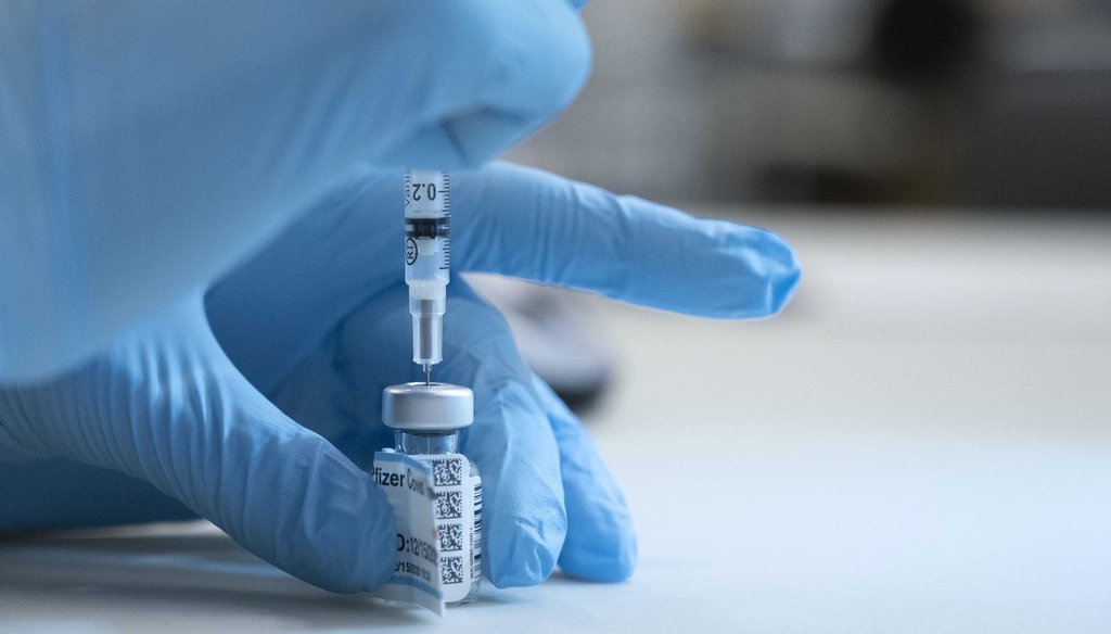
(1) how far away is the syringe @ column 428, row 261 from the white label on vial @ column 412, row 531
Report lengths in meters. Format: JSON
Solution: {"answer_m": 0.042}
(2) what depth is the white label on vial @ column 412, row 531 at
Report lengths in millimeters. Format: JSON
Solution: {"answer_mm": 270}
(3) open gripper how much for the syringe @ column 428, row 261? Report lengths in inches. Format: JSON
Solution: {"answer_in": 0.3}
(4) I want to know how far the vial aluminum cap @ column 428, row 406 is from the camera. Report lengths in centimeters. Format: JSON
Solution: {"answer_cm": 27.3}
